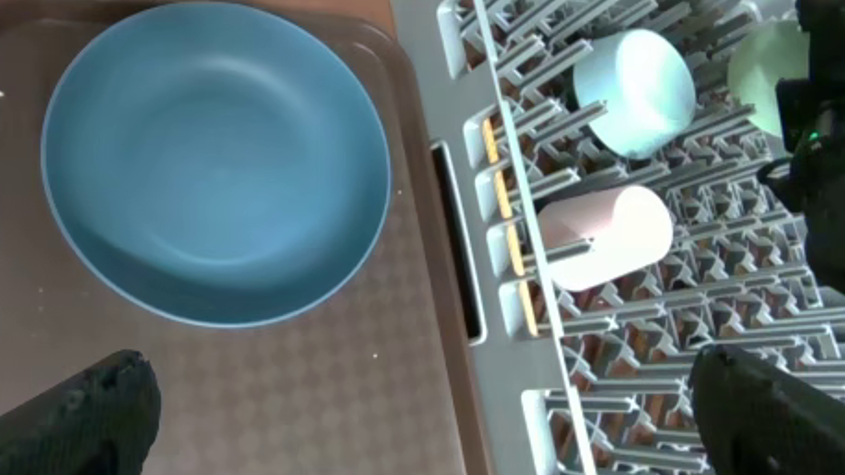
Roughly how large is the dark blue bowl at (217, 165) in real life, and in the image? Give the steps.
Real size ≈ 20.1 cm
Opposite edges: (41, 164), (389, 164)
Size in the image = 389 - 41 = 348 px
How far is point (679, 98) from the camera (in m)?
0.521
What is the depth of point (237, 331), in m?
0.374
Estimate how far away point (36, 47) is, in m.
0.367
